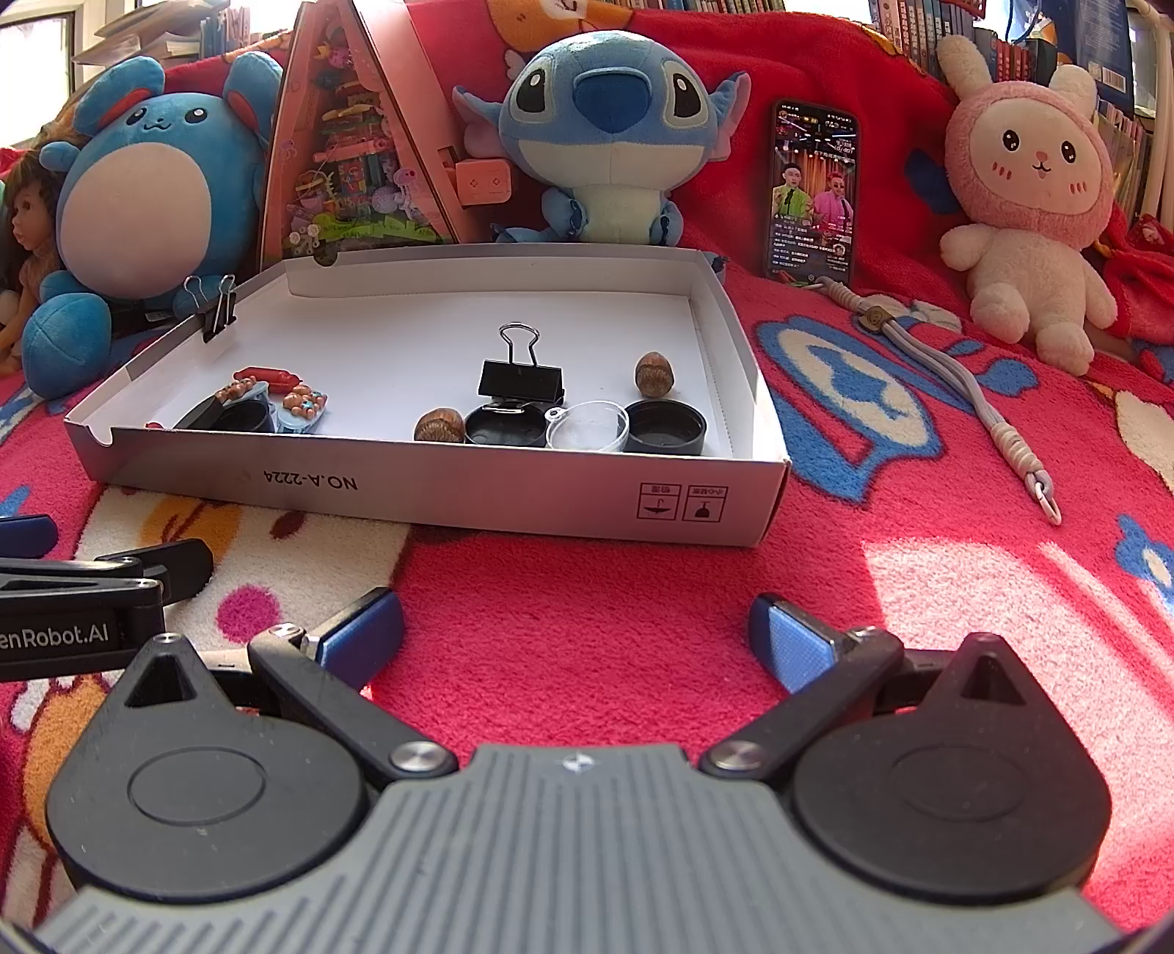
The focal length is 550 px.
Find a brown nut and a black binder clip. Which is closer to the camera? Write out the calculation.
Brown nut: at (442, 425), depth ≈ 19.4 cm
Black binder clip: at (523, 392), depth ≈ 22.1 cm
Comparison: 19.4 < 22.1
Answer: brown nut
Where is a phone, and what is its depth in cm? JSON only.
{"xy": [813, 140], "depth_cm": 36.3}
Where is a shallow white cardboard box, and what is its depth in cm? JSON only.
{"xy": [393, 332], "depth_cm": 29.8}
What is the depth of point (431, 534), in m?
0.175
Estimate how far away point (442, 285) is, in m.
0.346
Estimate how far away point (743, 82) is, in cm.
34.6
